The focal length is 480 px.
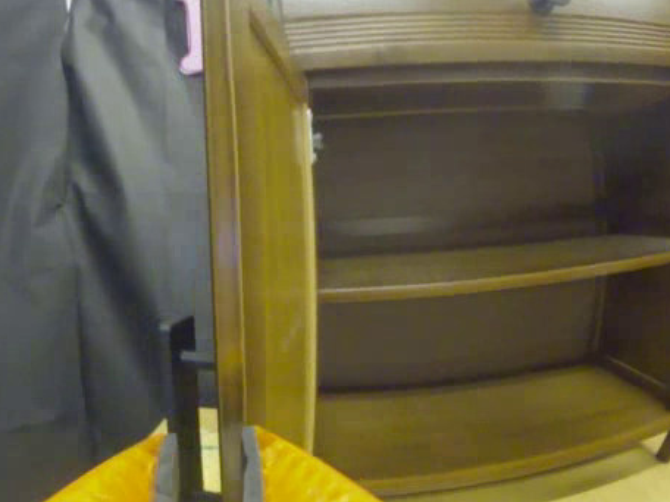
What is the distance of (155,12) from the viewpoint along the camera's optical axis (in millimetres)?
514

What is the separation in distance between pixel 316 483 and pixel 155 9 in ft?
2.083

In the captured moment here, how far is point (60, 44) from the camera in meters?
0.507

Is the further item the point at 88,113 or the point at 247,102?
the point at 88,113

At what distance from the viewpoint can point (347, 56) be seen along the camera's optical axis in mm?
169

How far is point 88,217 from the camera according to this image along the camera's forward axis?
1.749 feet

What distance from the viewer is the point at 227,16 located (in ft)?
0.345

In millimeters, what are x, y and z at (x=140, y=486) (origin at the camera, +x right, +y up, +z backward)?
(-40, -65, -92)

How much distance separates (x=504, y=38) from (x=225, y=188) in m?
0.148

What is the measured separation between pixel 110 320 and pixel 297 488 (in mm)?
532

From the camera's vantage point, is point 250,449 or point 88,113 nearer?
point 250,449

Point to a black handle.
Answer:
(182,377)

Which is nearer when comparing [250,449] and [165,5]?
[250,449]

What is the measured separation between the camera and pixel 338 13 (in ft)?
0.564

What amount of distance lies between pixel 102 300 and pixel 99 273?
4.0 centimetres

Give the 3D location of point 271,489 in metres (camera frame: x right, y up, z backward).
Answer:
(-0.010, -0.064, -0.097)

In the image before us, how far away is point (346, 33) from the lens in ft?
0.561

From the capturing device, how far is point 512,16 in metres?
0.175
